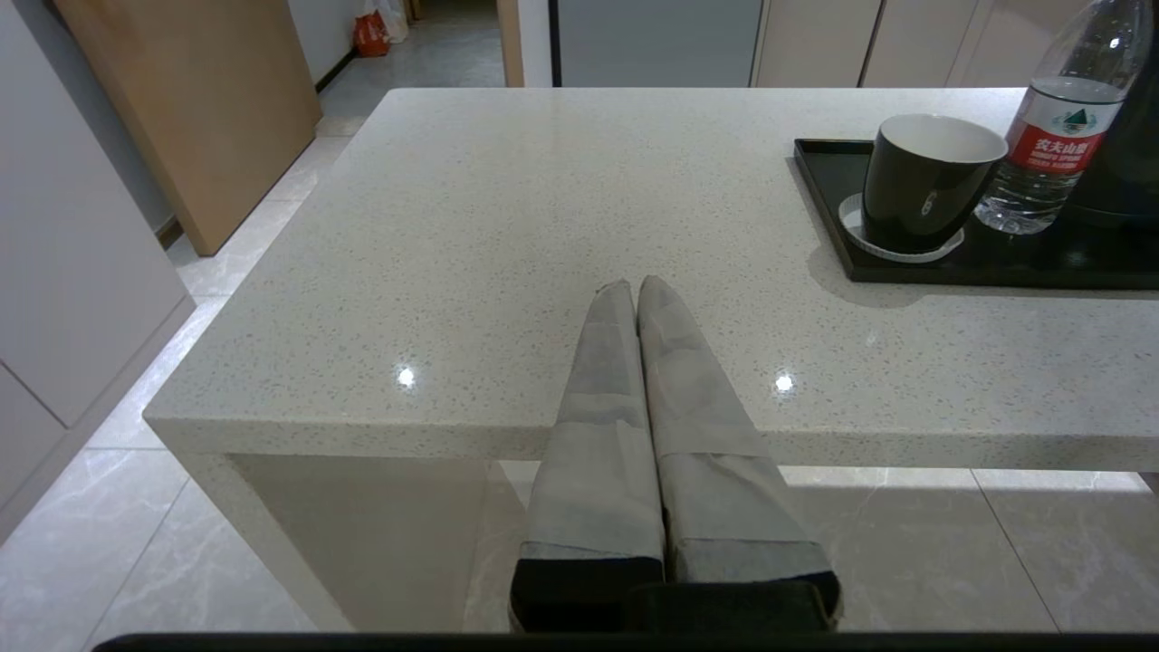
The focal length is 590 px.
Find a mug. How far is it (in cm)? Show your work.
Location: (923, 180)
Endpoints: (909, 252), (949, 117)
Apparent span = √((949 - 909)² + (252 - 117)²) = 141 px
Actual span ≈ 11.4 cm
Depth = focal length × actual span / apparent span = 590 × 11.4 / 141 = 47.7 cm
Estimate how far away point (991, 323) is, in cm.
44.7
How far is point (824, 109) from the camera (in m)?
0.756
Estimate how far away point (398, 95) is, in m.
0.800
